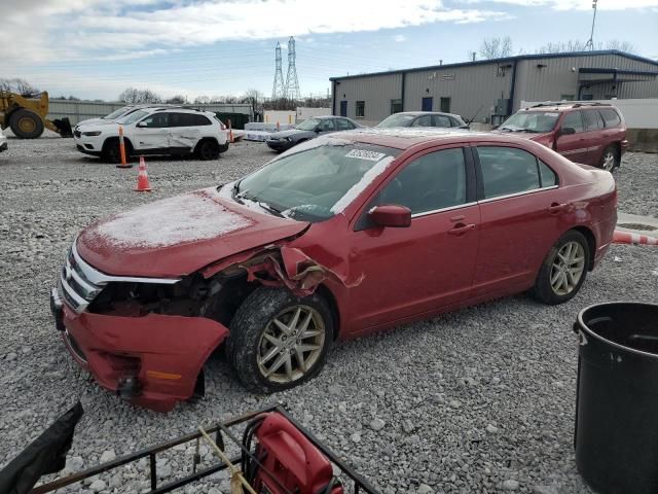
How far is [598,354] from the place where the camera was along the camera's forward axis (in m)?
2.33

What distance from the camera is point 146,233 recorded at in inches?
129

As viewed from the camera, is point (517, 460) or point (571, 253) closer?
point (517, 460)

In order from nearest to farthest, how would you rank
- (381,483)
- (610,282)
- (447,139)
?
(381,483)
(447,139)
(610,282)

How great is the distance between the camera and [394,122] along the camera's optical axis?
15500 millimetres

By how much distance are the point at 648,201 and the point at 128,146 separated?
12.9 meters

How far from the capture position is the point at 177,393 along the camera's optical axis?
2932 millimetres

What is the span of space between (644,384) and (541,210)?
247 centimetres

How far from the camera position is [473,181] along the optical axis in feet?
13.6

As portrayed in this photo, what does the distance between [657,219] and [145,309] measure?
8.94 meters

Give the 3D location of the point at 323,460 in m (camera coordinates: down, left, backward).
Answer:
(0.75, 0.02, -1.92)

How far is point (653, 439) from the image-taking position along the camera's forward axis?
2.28 metres

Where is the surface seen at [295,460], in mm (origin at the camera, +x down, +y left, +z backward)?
(759, 119, -1946)

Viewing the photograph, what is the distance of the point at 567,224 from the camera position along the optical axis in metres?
4.67

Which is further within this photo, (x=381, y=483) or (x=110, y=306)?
(x=110, y=306)

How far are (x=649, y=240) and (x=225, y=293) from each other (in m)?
6.19

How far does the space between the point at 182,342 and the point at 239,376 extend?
48cm

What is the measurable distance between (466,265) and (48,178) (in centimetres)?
1085

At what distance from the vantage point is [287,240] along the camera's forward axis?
10.6ft

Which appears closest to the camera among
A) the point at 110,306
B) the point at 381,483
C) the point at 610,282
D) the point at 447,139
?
the point at 381,483

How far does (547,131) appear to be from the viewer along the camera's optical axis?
1227 cm

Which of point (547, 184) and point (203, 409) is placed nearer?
point (203, 409)

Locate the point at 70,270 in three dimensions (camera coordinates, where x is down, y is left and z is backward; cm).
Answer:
(14, 157, -333)
